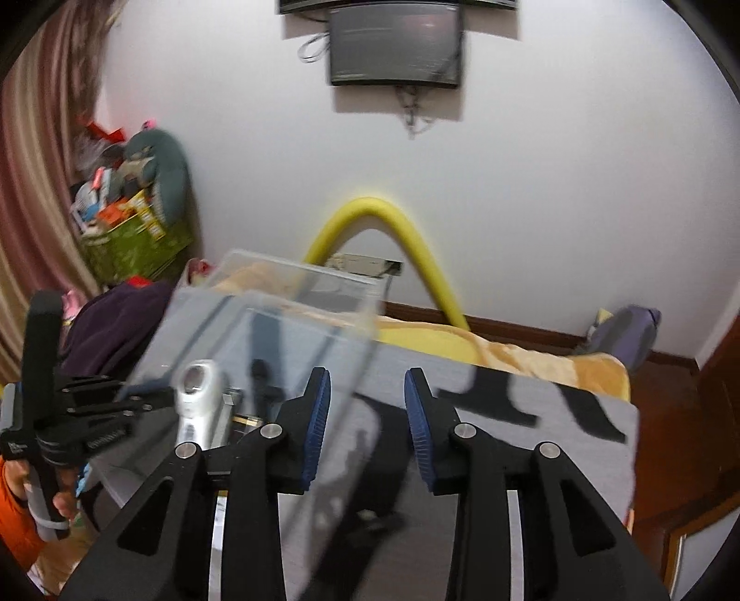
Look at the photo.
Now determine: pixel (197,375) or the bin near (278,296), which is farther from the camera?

bin near (278,296)

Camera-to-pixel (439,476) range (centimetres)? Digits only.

6.1

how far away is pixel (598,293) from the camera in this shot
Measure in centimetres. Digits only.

91.1

